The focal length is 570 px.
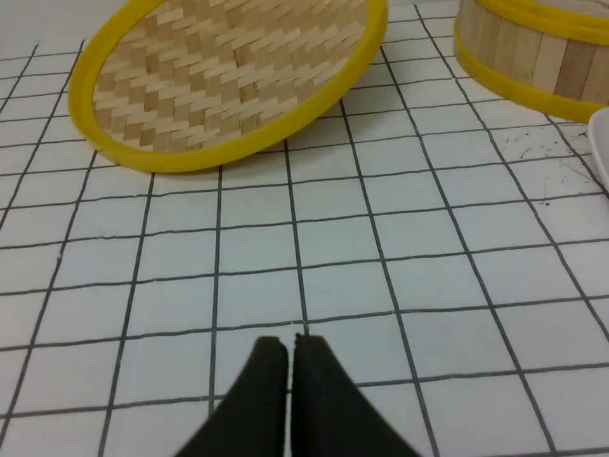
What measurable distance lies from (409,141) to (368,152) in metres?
0.032

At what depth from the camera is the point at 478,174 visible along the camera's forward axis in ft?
1.254

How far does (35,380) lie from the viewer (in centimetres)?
26.3

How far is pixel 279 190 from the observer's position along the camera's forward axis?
1.215 ft

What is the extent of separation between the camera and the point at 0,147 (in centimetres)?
41.0

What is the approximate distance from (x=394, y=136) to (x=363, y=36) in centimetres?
7.2

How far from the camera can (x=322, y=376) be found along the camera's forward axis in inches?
3.81

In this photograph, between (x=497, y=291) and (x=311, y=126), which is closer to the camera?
(x=497, y=291)

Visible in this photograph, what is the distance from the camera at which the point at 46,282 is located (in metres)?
0.310

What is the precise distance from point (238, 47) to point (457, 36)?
18.3 cm

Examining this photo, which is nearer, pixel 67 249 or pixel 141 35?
pixel 67 249

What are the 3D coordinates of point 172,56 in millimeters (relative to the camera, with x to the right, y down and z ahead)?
(-106, -139, 460)

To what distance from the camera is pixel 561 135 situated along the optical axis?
1.348 feet

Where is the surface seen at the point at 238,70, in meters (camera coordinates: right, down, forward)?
(-0.050, -0.120, 0.436)

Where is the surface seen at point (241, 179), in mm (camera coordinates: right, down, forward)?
(-42, -33, 379)

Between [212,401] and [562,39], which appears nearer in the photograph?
[212,401]

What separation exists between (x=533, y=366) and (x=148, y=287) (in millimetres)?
197

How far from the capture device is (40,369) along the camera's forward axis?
26.8 centimetres

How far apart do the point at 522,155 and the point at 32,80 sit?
1.301 ft

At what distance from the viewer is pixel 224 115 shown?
0.404 meters

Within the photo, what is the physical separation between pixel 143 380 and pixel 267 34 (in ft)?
0.972
